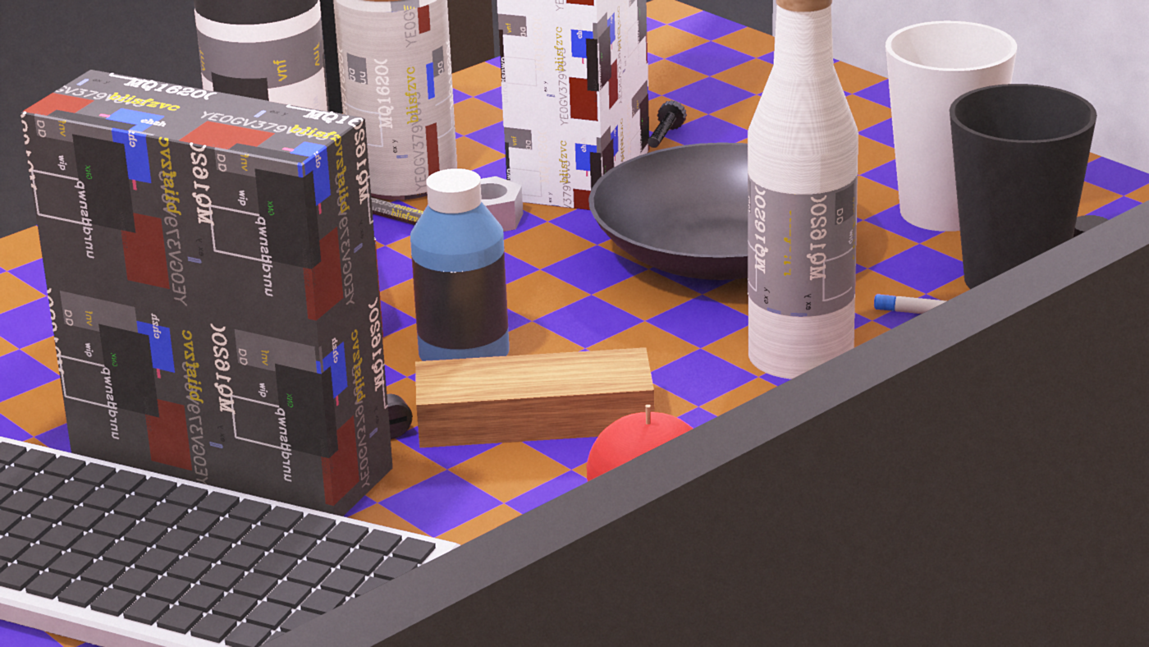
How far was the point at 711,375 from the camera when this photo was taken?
1.448 metres

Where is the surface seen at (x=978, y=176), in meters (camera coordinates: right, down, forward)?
(0.232, -0.084, 1.475)

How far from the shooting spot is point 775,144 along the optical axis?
1379 mm

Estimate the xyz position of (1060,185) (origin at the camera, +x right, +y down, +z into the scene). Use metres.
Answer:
(0.278, -0.079, 1.470)

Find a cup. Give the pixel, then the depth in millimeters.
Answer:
(1018, 176), 1462 millimeters

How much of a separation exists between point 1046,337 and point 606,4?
0.812 m

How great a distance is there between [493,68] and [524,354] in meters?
0.426

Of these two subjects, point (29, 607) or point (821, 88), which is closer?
point (29, 607)

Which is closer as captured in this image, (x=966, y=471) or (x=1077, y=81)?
(x=966, y=471)

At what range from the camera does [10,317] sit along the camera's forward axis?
153.9cm

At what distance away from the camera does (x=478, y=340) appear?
4.768ft

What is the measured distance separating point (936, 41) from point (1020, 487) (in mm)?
809

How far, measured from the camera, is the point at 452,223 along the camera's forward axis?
142.6cm

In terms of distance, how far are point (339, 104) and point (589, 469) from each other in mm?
1624

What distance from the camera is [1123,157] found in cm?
184.6

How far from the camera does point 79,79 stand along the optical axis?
1.329 meters

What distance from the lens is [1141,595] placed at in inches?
35.81

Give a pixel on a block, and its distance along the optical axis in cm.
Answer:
(529, 396), 138.0 cm

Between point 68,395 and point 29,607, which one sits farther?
point 68,395
